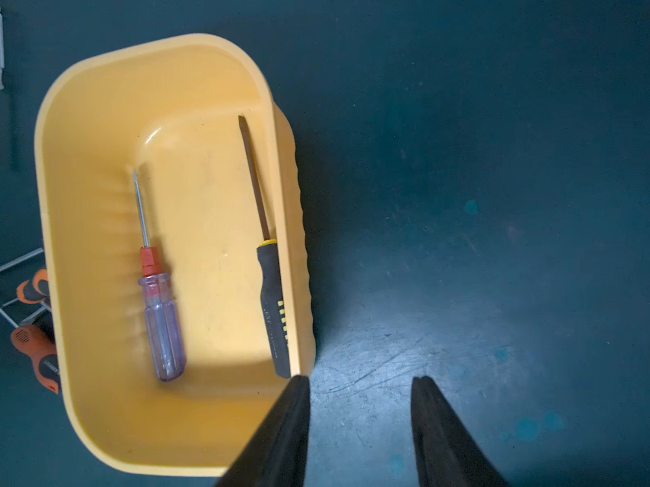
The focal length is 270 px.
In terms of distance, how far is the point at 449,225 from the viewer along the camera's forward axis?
205 millimetres

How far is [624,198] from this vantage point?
177 mm

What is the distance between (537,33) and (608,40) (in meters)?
0.049

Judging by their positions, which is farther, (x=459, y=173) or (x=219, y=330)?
(x=219, y=330)

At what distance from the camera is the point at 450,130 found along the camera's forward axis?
20.3 centimetres

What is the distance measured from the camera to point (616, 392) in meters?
0.181

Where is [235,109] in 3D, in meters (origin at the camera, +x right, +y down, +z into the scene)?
(-0.074, -0.106, 0.236)

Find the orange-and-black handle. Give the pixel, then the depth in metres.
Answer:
[36,350], 0.258 metres

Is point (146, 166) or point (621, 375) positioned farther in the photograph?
point (146, 166)

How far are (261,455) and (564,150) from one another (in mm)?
251

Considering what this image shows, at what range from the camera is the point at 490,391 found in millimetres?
200

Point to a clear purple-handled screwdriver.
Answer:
(160, 321)

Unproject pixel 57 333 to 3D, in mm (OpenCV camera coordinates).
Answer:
(-177, 56, 199)

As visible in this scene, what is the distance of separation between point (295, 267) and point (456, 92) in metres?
0.173

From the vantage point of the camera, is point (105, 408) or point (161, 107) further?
point (161, 107)

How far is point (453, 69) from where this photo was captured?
20.2 cm

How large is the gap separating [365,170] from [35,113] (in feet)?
1.089

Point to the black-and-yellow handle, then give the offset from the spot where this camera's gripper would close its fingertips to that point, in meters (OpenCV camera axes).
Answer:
[274,307], offset (-0.050, -0.006, 0.111)

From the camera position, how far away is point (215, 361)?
0.246 meters

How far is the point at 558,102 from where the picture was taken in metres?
0.186
